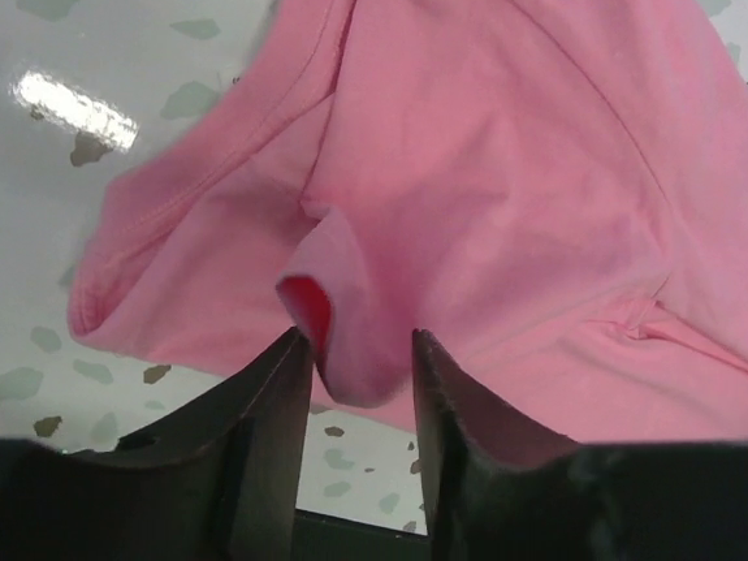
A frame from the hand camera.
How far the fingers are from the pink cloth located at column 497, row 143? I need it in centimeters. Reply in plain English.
That's about 10.1 cm.
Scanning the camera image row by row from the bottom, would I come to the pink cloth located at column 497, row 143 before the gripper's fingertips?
No.
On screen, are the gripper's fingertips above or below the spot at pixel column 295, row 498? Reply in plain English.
The gripper's fingertips appear above the spot at pixel column 295, row 498 in the picture.
